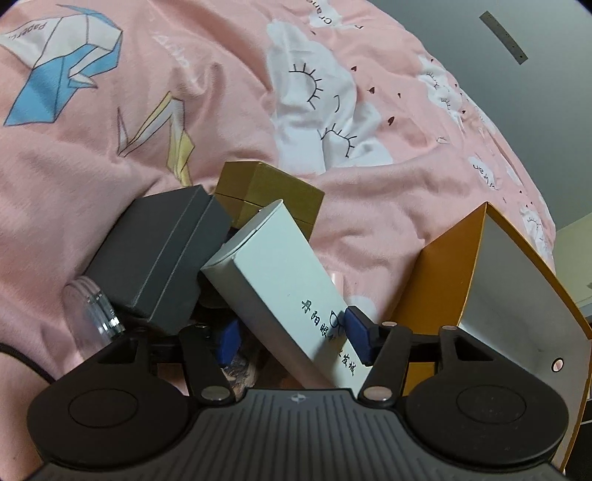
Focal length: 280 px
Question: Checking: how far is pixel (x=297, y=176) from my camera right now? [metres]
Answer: approximately 0.27 m

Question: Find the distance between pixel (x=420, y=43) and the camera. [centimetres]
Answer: approximately 55 cm

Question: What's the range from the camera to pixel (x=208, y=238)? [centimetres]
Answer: approximately 14 cm

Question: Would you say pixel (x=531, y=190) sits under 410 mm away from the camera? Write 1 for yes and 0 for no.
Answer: 0

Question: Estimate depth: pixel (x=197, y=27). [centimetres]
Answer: approximately 19 cm

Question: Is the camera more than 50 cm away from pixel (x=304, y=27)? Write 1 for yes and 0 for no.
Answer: 0

